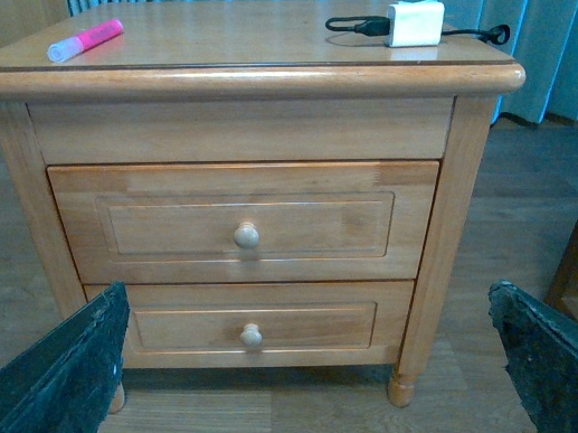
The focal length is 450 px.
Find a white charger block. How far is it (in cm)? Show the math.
Position in the image: (416, 22)
Endpoints: (414, 3), (414, 45)
Apparent size = 45 - 3 = 42 px
Physical size: about 3.6 cm
Distance = focal length * physical size / apparent size = 450 * 3.6 / 42 = 38.6 cm
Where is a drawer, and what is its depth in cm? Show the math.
Position in the image: (347, 220)
Endpoints: (63, 225), (427, 220)
Apparent size = sqrt((427 - 63)^2 + (225 - 220)^2) = 364 px
Physical size: about 36.8 cm
Distance = focal length * physical size / apparent size = 450 * 36.8 / 364 = 45.5 cm
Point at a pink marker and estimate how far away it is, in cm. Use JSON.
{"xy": [107, 30], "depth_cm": 45.0}
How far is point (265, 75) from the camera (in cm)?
36.1
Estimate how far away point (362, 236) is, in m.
0.46
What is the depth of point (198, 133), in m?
0.40
